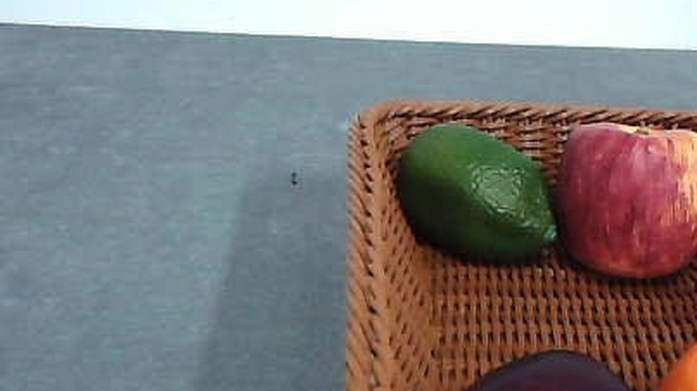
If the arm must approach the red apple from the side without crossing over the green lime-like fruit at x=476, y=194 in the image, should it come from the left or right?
Right
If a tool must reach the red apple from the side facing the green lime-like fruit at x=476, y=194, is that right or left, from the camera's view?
Left
